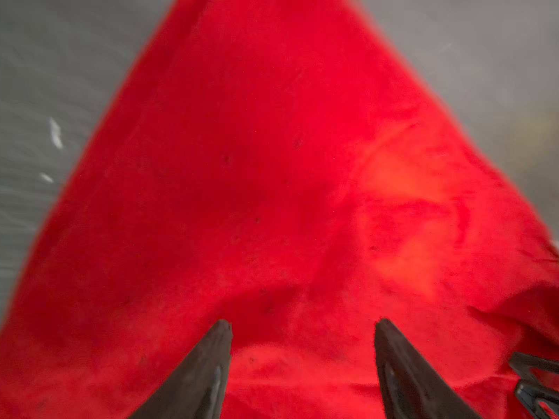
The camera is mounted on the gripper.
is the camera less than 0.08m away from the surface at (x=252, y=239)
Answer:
no
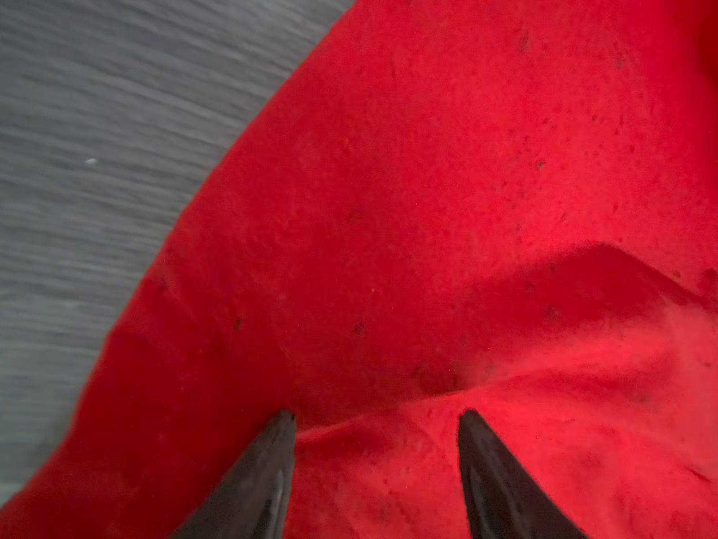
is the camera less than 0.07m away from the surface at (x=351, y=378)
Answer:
no
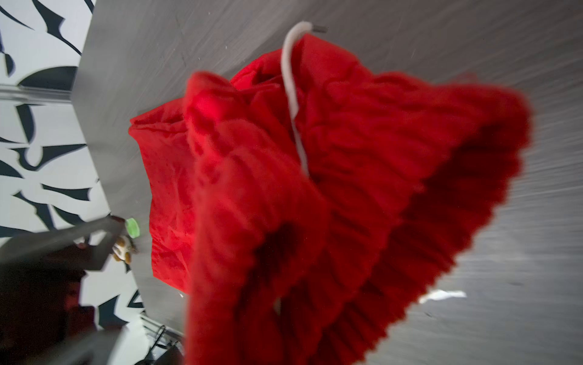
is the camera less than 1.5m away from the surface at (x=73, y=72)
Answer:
yes
